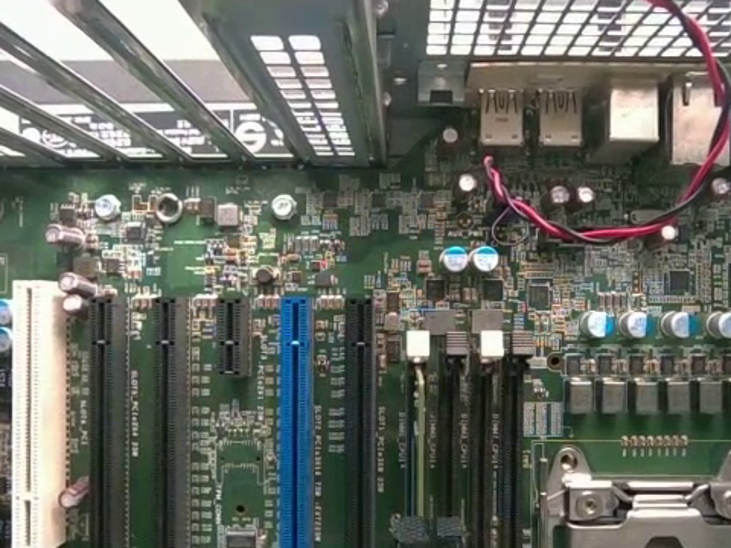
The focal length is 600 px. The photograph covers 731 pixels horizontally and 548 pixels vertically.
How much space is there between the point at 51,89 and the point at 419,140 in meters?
0.107

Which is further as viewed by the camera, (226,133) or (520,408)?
(520,408)

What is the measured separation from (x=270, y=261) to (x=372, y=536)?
0.096 meters

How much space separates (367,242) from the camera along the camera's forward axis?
0.201 metres

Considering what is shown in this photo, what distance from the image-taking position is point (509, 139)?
0.183 metres

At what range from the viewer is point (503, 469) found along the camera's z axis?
0.192 m

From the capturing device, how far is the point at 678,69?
16.3 centimetres

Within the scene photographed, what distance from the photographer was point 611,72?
0.547 ft

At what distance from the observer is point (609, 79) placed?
0.557ft

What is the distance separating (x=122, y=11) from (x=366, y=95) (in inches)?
2.05

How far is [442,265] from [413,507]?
8.0cm

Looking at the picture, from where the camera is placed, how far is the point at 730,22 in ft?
0.457

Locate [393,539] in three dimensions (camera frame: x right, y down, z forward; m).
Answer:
(0.009, 0.088, 0.193)

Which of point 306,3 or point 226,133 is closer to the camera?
point 306,3

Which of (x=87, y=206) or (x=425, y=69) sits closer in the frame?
(x=425, y=69)

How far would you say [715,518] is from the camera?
183 mm

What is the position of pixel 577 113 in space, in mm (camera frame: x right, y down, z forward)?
(65, -49, 183)

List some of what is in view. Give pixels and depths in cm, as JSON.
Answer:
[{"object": "motherboard", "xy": [521, 315], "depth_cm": 19.6}, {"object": "CPU socket", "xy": [655, 519], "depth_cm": 18.1}]
